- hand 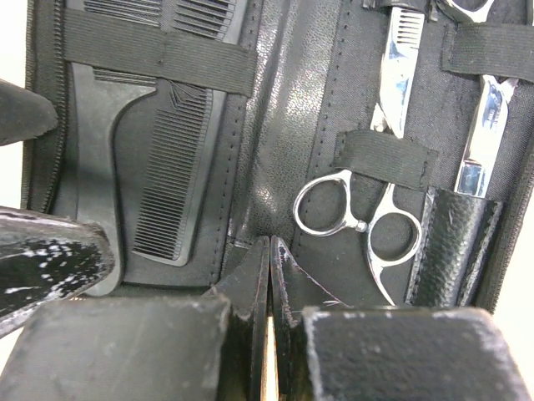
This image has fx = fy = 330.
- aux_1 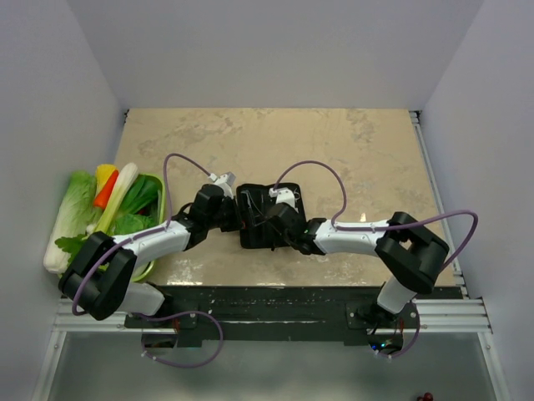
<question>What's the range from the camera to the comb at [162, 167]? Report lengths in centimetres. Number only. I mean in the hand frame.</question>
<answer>14.4</answer>
